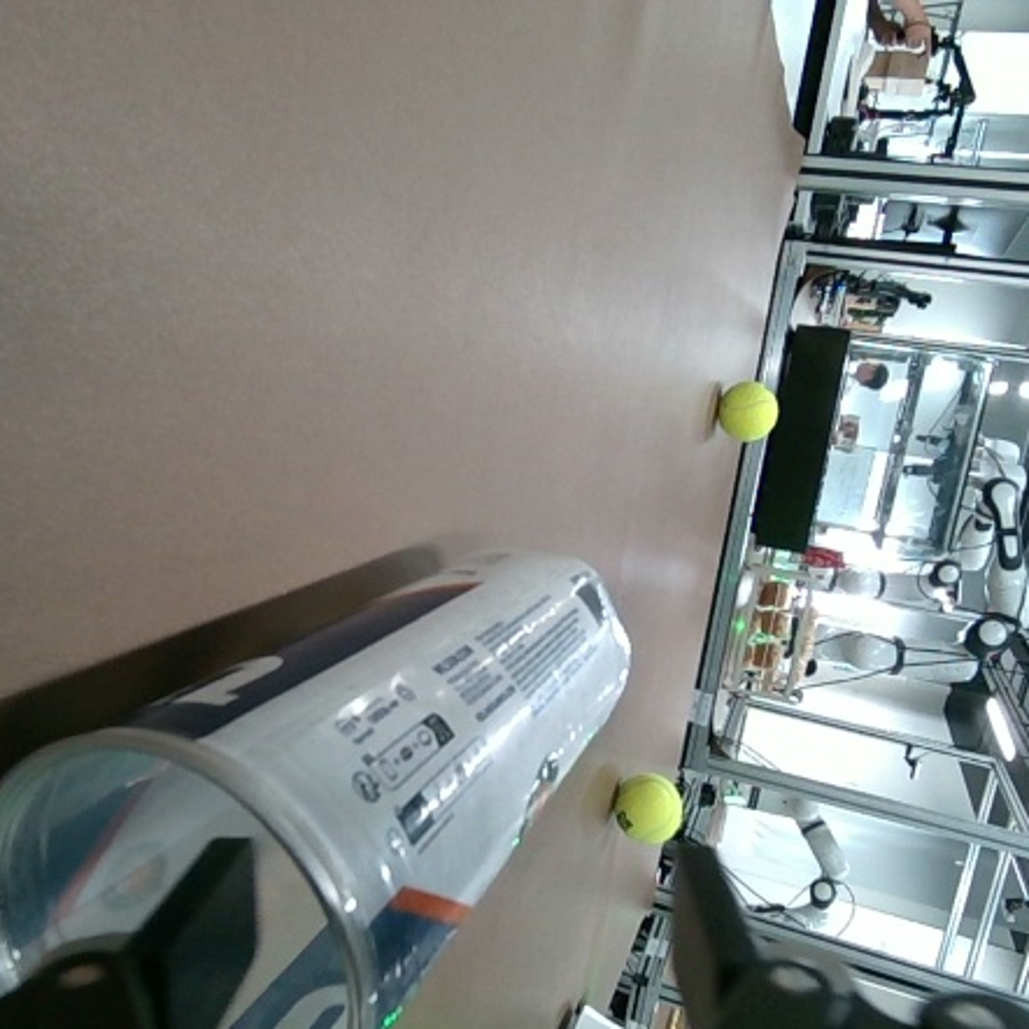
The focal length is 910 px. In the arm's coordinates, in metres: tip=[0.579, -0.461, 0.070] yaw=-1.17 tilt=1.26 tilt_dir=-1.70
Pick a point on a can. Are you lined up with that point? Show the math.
Can: pixel (382, 755)
Spot straight below the gripper: (441, 902)
Offset right in the image ~ 0.009 m (measured in the arm's xy plane; from this camera angle, the point appears left of the landing spot)
Offset up in the image ~ 0.024 m
Image right, in the arm's axes = (cos(yaw), sin(yaw)) = (cos(-1.17), sin(-1.17)) = (0.390, -0.921)
Image up, in the arm's axes = (-sin(yaw), cos(yaw)) = (0.921, 0.390)
Move = offset right * image right + offset up * image up = 0.009 * (0.390, -0.921) + 0.024 * (0.921, 0.390) = (0.026, 0.001) m
New position = tip + move = (0.579, -0.461) + (0.026, 0.001) = (0.605, -0.460) m
Distance to move = sqrt(0.026**2 + 0.001**2) = 0.026 m
Lined up (within 0.02 m)? 0.026 >= 0.02, so no
